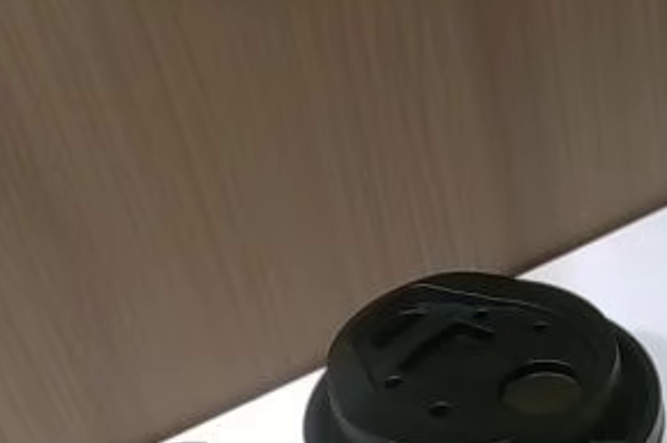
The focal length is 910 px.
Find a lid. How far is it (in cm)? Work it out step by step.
Pixel: (467, 391)
Endpoints: (308, 409), (661, 409)
Size in pixels = 661 − 308 = 353 px
True size ≈ 8.6 cm
Depth = focal length × true size / size in pixels = 910 × 8.6 / 353 = 22.2 cm
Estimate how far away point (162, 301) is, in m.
0.380
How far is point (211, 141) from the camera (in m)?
0.362
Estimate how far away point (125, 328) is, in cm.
37.7
